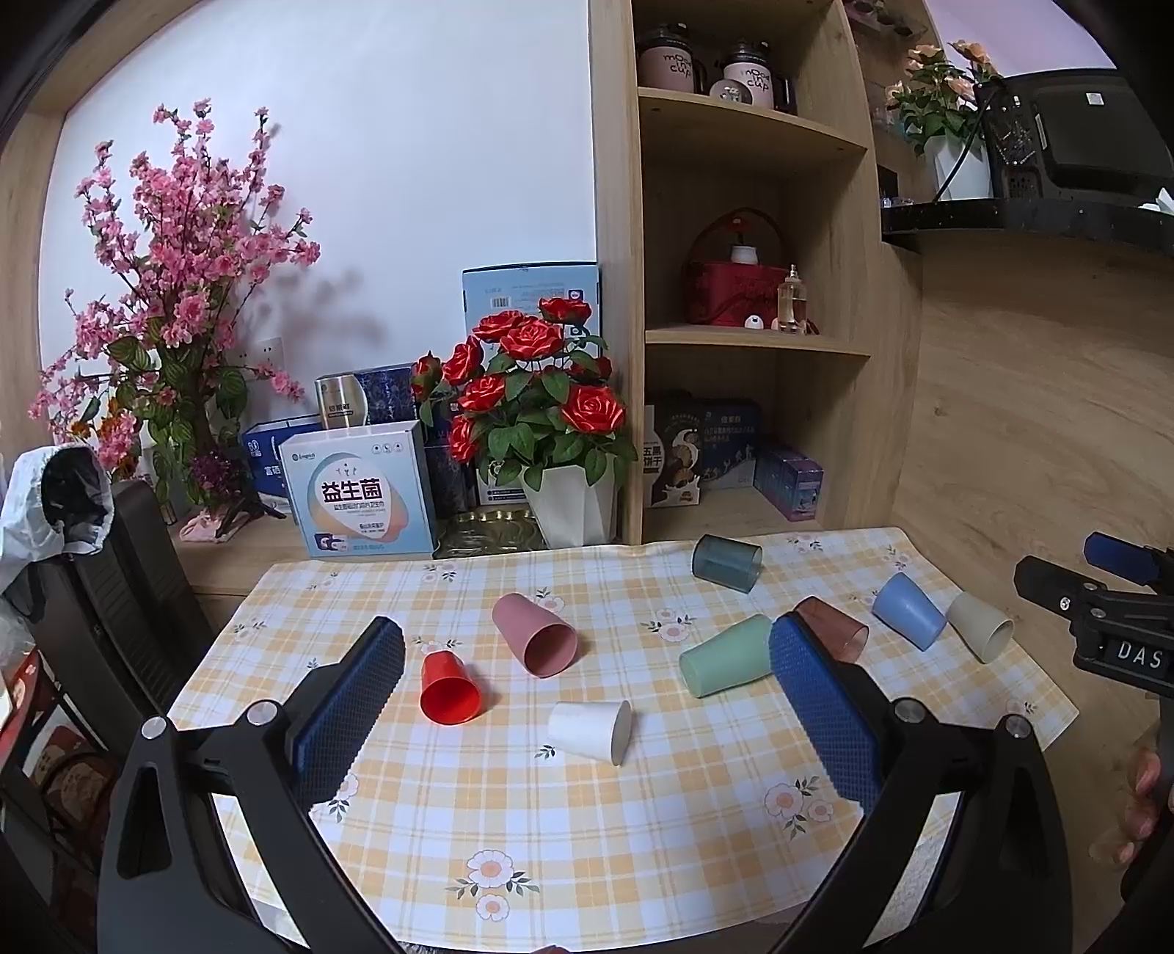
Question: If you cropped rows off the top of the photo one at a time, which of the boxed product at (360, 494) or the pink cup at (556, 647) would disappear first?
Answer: The boxed product

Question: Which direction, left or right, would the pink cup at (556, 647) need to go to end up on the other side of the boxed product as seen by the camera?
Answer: Left

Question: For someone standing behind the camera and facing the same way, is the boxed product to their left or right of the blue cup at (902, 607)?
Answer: Left

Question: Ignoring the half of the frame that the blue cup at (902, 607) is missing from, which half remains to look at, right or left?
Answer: Right

